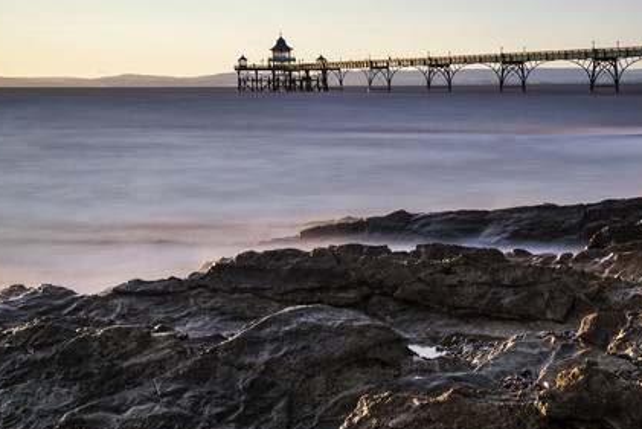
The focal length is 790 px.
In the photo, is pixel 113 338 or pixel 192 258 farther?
pixel 192 258

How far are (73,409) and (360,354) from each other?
1484mm

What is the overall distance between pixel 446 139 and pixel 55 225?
17.8m

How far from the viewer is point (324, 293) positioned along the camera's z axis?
6.10m

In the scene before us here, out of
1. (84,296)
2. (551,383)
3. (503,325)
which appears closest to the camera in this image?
(551,383)

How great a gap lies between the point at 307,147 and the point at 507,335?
70.2 feet

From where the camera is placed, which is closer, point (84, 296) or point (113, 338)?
point (113, 338)

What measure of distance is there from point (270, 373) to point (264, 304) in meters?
1.96

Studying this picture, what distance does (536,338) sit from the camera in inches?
191

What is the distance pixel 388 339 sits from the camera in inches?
170

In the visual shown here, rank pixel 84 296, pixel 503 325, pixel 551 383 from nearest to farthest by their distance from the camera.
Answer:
pixel 551 383
pixel 503 325
pixel 84 296

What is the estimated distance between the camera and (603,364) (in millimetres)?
4352

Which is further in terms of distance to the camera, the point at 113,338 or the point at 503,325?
the point at 503,325

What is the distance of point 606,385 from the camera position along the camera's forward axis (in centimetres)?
303

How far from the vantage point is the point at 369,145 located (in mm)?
26714

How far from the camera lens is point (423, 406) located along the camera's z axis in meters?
3.23

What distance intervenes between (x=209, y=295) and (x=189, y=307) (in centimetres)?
19

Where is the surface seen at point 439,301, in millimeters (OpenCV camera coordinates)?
(891, 652, 5840)

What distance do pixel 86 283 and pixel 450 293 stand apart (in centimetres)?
485

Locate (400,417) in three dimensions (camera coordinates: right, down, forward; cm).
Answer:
(33, 84, 321)

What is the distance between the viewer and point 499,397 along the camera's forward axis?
337 centimetres

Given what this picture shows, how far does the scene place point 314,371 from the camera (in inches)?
162

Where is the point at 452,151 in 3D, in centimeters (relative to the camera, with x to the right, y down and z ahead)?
(401, -191, 2392)
